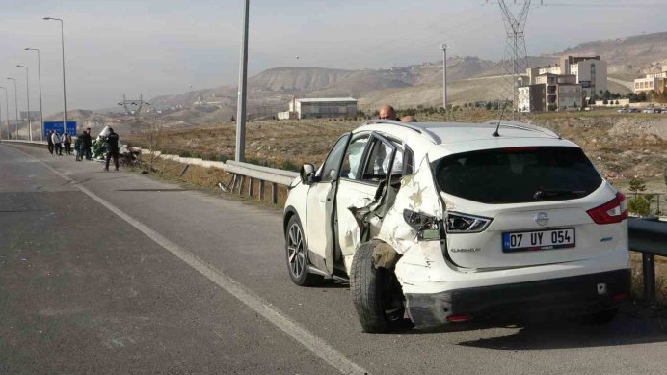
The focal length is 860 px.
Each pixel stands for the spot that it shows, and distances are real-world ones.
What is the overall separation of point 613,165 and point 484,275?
44.5 meters

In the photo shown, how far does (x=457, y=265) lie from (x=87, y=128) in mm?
39707

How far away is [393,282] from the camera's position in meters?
6.51

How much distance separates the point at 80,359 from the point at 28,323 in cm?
140

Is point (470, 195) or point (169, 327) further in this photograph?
point (169, 327)

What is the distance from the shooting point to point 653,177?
150ft

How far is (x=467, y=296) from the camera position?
18.9ft

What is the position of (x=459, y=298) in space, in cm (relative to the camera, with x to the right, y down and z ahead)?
(84, 74, 577)

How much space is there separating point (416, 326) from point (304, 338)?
93 centimetres

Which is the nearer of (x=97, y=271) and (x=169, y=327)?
(x=169, y=327)

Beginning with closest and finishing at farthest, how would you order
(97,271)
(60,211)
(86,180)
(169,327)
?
(169,327) < (97,271) < (60,211) < (86,180)

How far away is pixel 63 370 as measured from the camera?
229 inches

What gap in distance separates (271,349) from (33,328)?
7.12 ft

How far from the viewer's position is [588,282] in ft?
19.5

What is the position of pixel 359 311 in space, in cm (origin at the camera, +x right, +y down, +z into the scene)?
(20, 95, 658)

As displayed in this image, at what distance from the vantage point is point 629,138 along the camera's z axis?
2732 inches

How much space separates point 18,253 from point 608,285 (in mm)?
8147

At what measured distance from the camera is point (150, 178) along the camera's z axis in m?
27.8

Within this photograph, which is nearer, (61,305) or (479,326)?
(479,326)

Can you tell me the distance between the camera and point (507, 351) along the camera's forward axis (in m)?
6.08

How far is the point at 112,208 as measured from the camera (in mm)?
17502

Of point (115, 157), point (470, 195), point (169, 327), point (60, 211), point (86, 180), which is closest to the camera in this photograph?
point (470, 195)

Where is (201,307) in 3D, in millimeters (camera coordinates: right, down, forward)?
(-1189, 1081, 7801)
